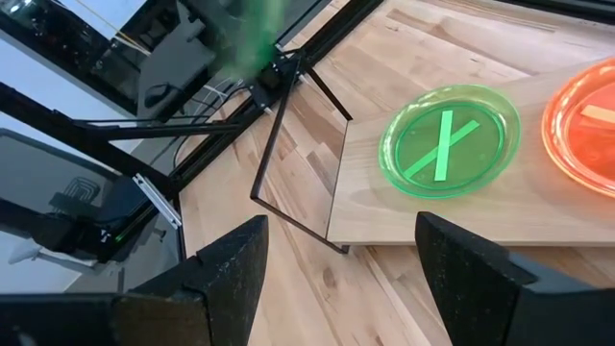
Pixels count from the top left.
Right or left: which way to slide the gripper toward the green plate at (449, 142)? Reply in plain English.

Right, judging by the image.

Align with the orange plate at (578, 135): left or right? Reply in plain English.

The answer is right.

